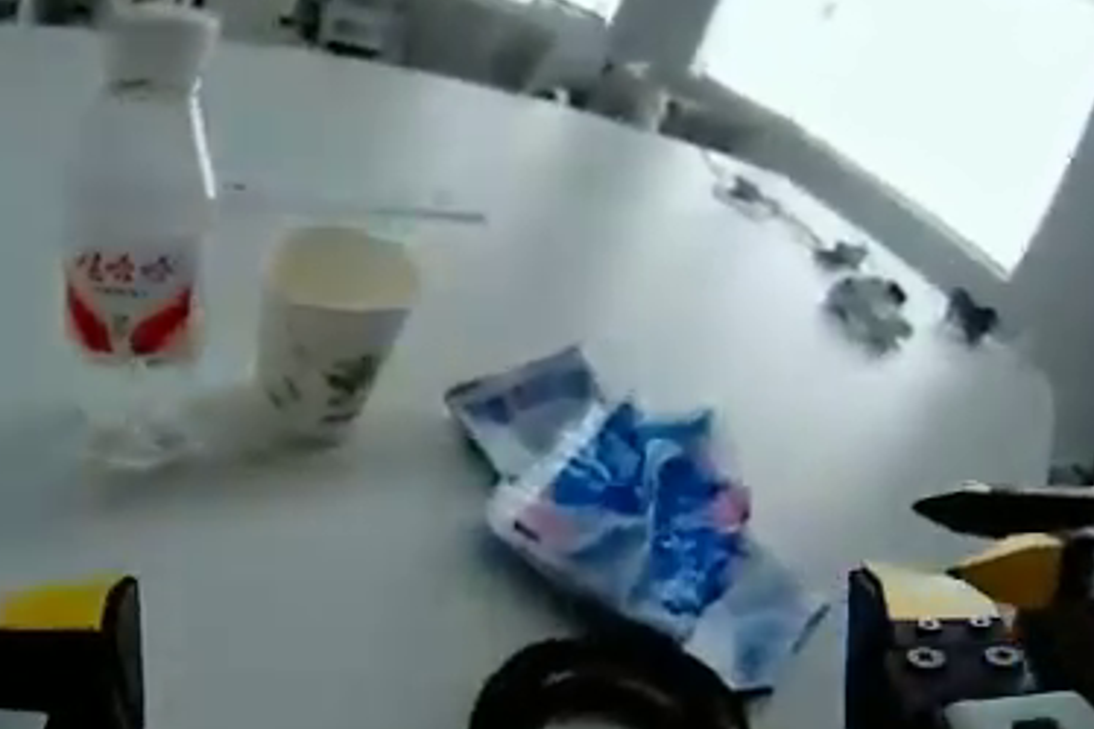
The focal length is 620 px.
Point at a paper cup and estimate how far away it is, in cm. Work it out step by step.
Location: (340, 285)
Edges: (286, 431), (360, 233)
Size in the image = sqrt((360 - 286)**2 + (431 - 233)**2) = 211 px
Actual size ~ 9.7 cm
Depth = focal length * actual size / size in the image = 620 * 9.7 / 211 = 28.5 cm
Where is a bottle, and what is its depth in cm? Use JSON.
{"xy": [138, 223], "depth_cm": 17.0}
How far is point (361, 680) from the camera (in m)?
0.189
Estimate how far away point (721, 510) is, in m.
0.300
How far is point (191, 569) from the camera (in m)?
0.201
